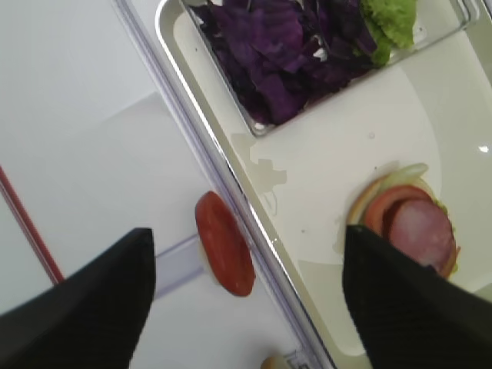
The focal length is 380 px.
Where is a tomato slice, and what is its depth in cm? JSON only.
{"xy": [223, 240], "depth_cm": 28.4}
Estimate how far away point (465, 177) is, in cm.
34.4
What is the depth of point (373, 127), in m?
0.339
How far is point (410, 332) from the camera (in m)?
0.071
